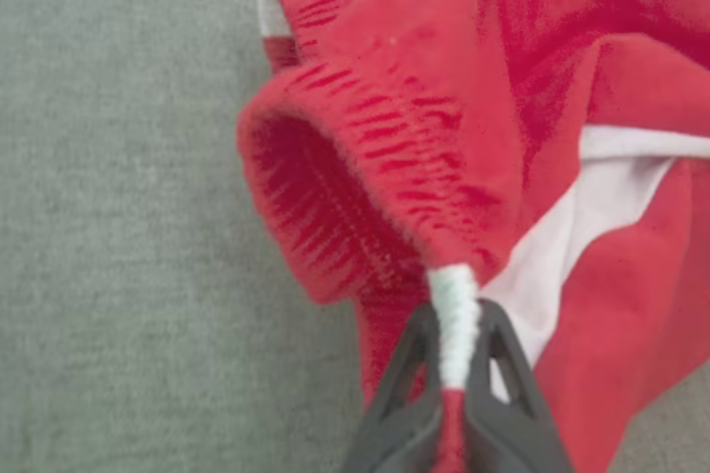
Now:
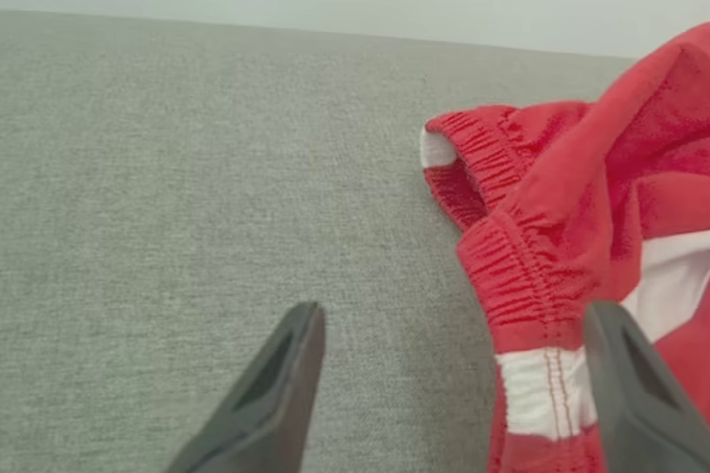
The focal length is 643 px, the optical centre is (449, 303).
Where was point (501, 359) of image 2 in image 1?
moved
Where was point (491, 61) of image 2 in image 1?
out of view
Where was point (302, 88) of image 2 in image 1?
out of view
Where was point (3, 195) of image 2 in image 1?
out of view
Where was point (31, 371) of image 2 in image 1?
out of view
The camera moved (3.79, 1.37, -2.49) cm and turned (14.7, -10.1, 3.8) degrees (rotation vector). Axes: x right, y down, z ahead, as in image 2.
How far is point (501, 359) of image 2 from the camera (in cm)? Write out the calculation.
In image 1: it moved, so can't triangulate
Depth by eye ≈ 13.9 cm
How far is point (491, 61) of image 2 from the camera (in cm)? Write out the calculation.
In image 1: out of view, so can't triangulate
Depth by eye ≈ 39.2 cm
